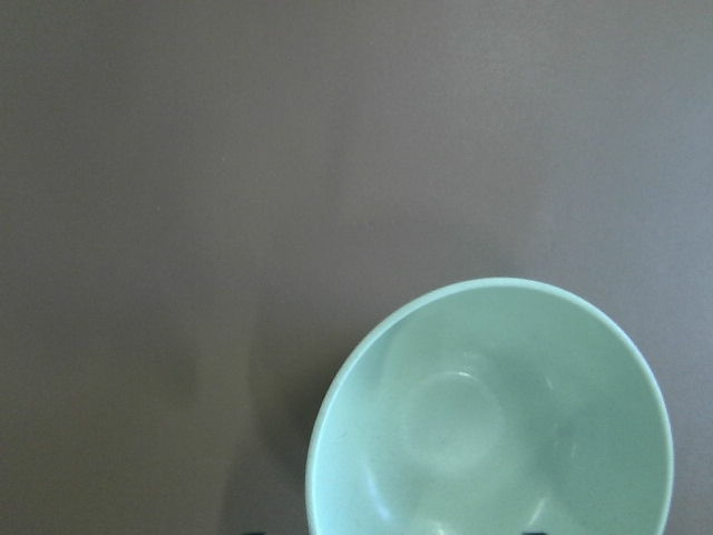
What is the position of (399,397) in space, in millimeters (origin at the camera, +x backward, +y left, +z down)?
(-221, -18, 54)

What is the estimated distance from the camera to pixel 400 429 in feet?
0.729

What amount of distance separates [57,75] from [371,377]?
17.8 centimetres

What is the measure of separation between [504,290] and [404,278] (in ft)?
0.195

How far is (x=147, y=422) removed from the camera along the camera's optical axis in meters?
0.213

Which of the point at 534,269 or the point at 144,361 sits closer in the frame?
the point at 144,361

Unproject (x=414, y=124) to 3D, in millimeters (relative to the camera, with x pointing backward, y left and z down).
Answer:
(-237, -26, -67)

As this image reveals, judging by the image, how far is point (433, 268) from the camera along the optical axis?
0.236 meters

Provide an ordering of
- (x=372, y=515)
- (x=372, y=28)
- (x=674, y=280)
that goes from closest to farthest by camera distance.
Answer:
1. (x=372, y=515)
2. (x=372, y=28)
3. (x=674, y=280)

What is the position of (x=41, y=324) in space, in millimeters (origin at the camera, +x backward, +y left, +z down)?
(-208, 127, 22)

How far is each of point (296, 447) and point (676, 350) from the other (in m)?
0.190

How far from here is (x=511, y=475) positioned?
22.9cm

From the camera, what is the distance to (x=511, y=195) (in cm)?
24.4

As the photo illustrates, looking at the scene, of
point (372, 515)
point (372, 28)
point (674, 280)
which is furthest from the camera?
point (674, 280)

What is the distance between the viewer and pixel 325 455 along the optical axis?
177 millimetres

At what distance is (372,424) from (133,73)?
178mm

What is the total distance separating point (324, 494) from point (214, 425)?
0.208 feet

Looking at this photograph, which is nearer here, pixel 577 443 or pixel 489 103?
pixel 577 443

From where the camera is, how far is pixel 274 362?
0.222m

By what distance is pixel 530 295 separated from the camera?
0.185 metres

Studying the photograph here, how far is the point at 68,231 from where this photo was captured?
0.692 feet

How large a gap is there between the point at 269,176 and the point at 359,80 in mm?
60

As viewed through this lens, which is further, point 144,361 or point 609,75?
point 609,75
